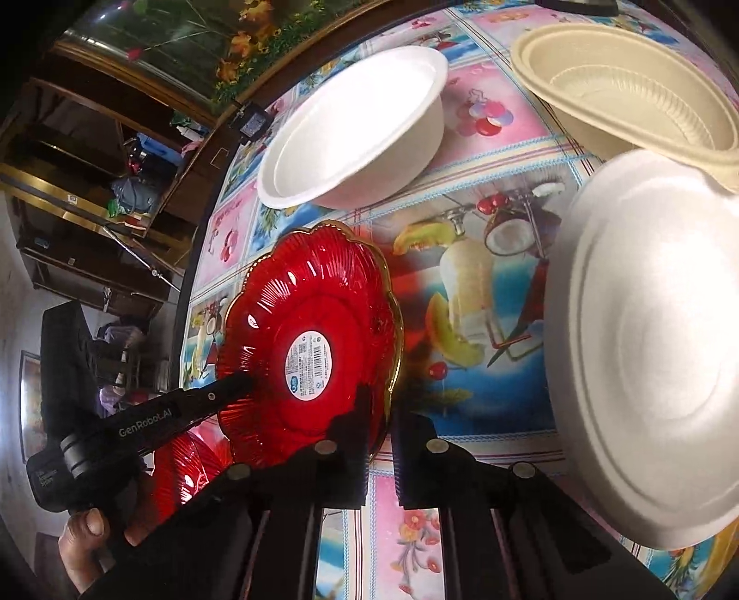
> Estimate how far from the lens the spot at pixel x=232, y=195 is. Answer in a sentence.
Relative to the camera, the spot at pixel x=232, y=195 sits at a depth of 0.35 meters.
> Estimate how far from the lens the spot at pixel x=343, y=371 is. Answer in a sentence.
Relative to the camera, the spot at pixel x=343, y=371 sits at a depth of 0.15 meters.
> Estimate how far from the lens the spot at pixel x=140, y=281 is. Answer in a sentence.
Relative to the camera, the spot at pixel x=140, y=281 sits at a depth of 2.68 meters.
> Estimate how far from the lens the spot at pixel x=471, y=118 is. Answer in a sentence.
Relative to the camera, the spot at pixel x=471, y=118 sits at a depth of 0.15 meters.
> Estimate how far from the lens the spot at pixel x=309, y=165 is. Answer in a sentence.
Relative to the camera, the spot at pixel x=309, y=165 sits at a depth of 0.19 meters.
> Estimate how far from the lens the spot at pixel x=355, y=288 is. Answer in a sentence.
Relative to the camera, the spot at pixel x=355, y=288 sits at a depth of 0.16 meters.
